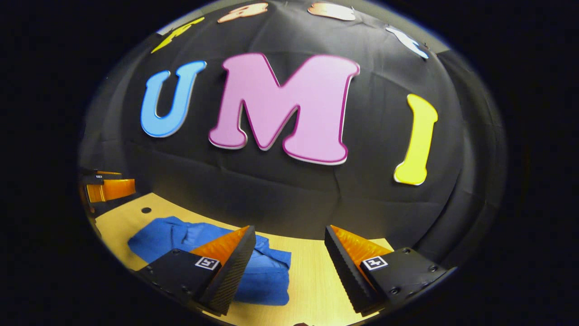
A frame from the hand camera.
Please report the distance between the lens and the surface at (x=182, y=245). about 27.2 centimetres
How far is the surface at (x=342, y=71) from me, looking through this camera? about 26.2 centimetres
What's the camera depth reading for the surface at (x=248, y=64)? about 27.0 centimetres
Given the surface at (x=280, y=89) and the surface at (x=292, y=182), return the one closer to the camera. the surface at (x=280, y=89)
